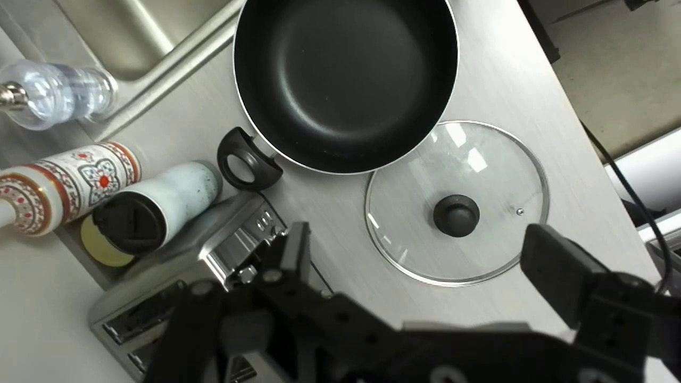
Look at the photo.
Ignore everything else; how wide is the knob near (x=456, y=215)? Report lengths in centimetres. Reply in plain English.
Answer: The knob near (x=456, y=215) is roughly 6.0 centimetres across.
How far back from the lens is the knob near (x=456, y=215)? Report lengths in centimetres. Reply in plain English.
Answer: The distance between the lens and the knob near (x=456, y=215) is 51.8 centimetres.
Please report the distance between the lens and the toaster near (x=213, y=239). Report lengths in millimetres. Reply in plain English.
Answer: The range from the camera to the toaster near (x=213, y=239) is 481 millimetres.
